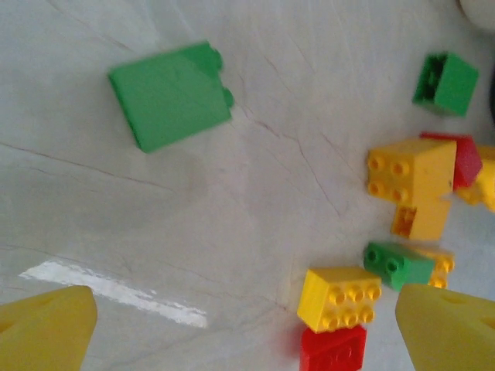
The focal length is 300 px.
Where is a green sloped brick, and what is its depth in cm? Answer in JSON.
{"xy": [170, 97], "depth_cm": 11.2}
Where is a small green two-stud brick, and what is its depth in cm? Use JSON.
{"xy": [398, 263], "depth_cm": 18.5}
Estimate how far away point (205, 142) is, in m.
0.138
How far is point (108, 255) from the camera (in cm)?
13.0
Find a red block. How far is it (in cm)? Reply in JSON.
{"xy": [332, 350], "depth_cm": 18.1}
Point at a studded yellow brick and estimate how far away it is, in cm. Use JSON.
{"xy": [339, 298], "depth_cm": 17.4}
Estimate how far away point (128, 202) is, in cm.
12.8
